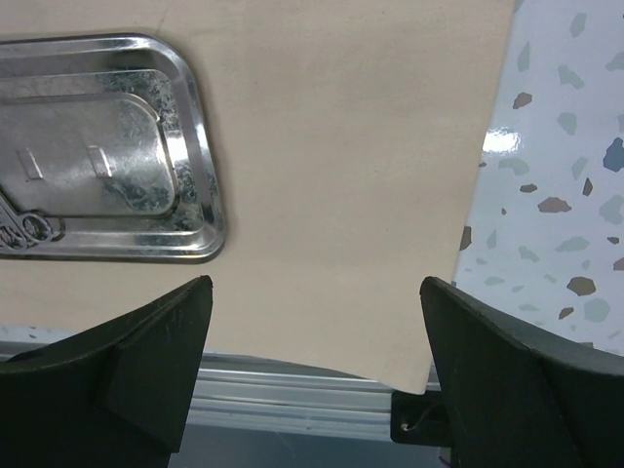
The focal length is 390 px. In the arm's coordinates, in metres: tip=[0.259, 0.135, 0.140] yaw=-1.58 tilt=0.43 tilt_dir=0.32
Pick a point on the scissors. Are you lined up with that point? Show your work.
Scissors: at (22, 231)
Spot straight below the gripper: (346, 181)
Offset right in the picture ~ -0.272 m
Offset up in the picture ~ -0.055 m
Picture right, in the arm's axes = (cos(yaw), sin(yaw)) = (cos(-1.58), sin(-1.58)) = (-0.009, -1.000)
Picture up, in the arm's axes = (-sin(yaw), cos(yaw)) = (1.000, -0.009)
Move = offset right * picture right + offset up * picture up = -0.272 * (-0.009, -1.000) + (-0.055) * (1.000, -0.009) = (-0.053, 0.272) m
Goal = tip + move = (0.259, 0.135) + (-0.053, 0.272) = (0.206, 0.407) m
Length of the move = sqrt((-0.053)**2 + 0.272**2) = 0.277 m
Lined up (within 0.02 m)? 0.277 >= 0.02, so no
